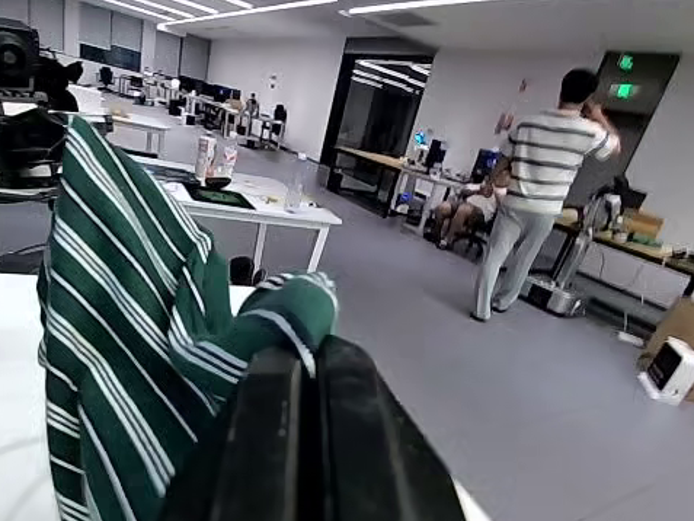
Of pixel (25, 431) and the fabric seen at (288, 310), the lower depth value goes to the fabric seen at (288, 310).
Measured from the camera, pixel (90, 470) is 4.2 inches away.
Pixel (53, 393) has a depth from the camera of 4.7 inches.
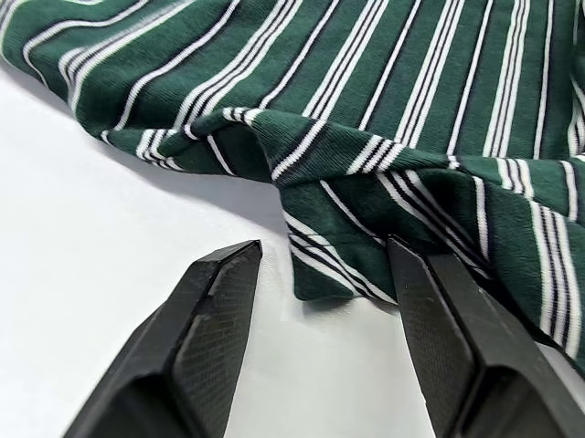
Measured from the camera, the cloth seen at (330, 265) is 3.7 inches away.
Pixel (435, 278) has a depth from the camera of 2.6 inches.
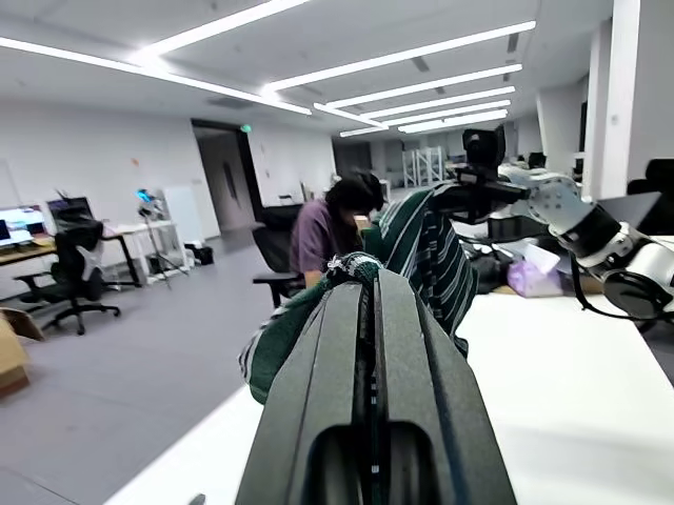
Measured from the camera, pixel (400, 349) is 2.5 inches away.
The cloth seen at (353, 271) has a depth from the camera of 3.8 inches.
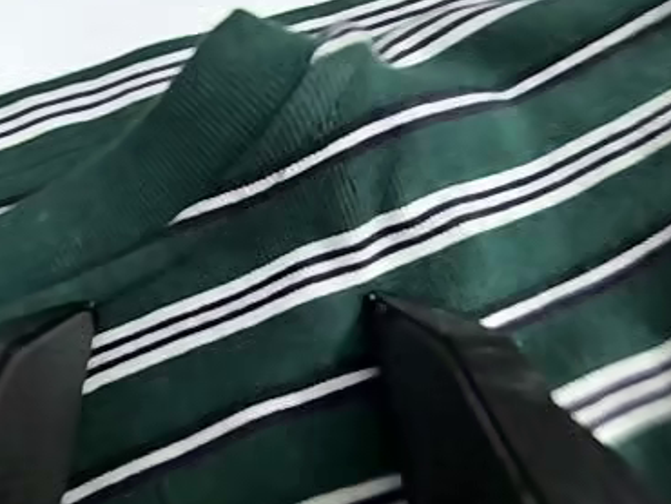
Measured from the camera, pixel (632, 425) is 3.7 inches away.
Pixel (55, 113) has a depth from the camera of 4.6 inches.
